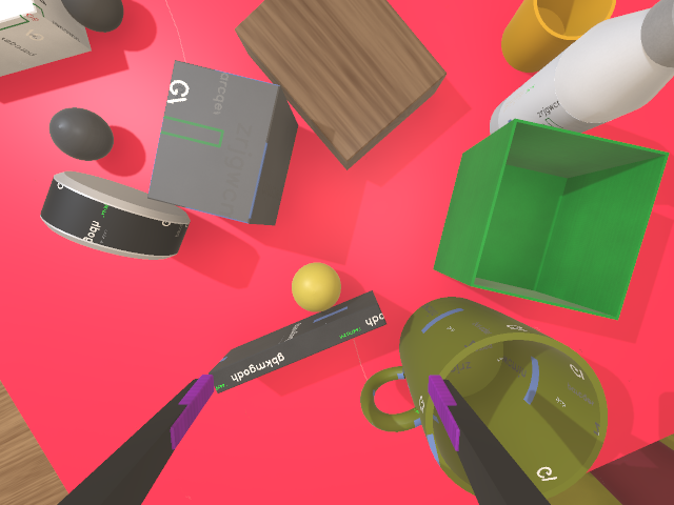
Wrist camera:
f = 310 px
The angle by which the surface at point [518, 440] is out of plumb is 1°.
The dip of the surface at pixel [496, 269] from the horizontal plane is 0°.
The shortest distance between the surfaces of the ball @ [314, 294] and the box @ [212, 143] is 43 millimetres.
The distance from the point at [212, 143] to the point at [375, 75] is 125 millimetres.
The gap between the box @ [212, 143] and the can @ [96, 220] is 7 millimetres.
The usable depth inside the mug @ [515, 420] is 96 millimetres.
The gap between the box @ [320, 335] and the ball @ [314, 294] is 4 millimetres.
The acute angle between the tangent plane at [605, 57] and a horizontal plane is 67°.
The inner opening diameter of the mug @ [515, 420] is 89 millimetres.
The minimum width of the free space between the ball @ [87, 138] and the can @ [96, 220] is 21 millimetres.
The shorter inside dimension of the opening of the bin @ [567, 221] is 86 millimetres.
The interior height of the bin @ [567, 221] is 79 millimetres.
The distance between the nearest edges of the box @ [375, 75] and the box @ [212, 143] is 6 millimetres.
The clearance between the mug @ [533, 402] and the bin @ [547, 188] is 15 millimetres.
